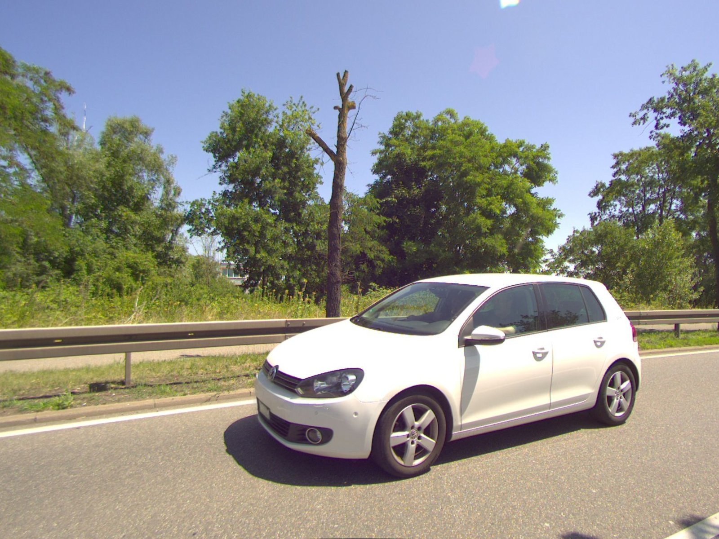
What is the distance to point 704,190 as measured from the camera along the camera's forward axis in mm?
12615

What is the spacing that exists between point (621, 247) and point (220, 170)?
79.7 feet

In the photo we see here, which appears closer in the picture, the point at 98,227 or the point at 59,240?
the point at 59,240

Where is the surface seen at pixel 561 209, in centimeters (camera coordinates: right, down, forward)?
(1213, -342, 2645)

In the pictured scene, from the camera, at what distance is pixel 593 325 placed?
4344 mm

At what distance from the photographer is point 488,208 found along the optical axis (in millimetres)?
22617

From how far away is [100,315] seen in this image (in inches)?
402

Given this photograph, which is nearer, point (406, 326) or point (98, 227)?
point (406, 326)

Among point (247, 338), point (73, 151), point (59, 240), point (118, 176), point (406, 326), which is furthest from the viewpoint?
point (73, 151)

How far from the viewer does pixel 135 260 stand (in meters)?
14.7

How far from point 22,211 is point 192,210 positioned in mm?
6323

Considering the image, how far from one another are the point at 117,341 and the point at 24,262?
18.8 m

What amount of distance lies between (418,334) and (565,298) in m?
1.82

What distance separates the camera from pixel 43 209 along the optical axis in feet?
67.9

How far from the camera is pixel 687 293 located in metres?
20.7

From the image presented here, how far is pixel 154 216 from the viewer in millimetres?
26719

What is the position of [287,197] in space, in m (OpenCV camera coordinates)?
(-3.27, -3.13, 20.09)

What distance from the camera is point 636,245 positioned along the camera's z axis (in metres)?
23.5

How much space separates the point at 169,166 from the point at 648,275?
27.5 metres

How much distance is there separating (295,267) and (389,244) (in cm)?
561

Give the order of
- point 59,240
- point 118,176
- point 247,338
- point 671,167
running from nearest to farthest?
point 247,338, point 671,167, point 59,240, point 118,176

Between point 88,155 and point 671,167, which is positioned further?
point 88,155

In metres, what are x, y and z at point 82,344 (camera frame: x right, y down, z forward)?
(-2.94, 0.77, 4.72)
